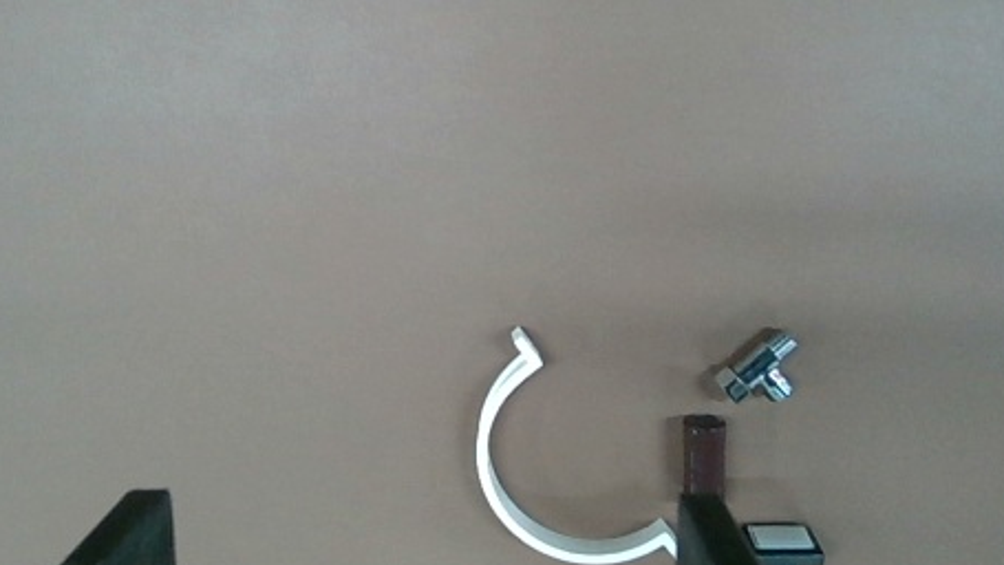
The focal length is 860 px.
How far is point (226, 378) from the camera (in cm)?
62.3
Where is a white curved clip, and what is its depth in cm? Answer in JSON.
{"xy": [572, 550], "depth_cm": 60.7}
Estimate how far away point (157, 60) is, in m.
0.600
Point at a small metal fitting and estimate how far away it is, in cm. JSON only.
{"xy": [749, 374], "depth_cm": 58.6}
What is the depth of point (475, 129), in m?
0.595
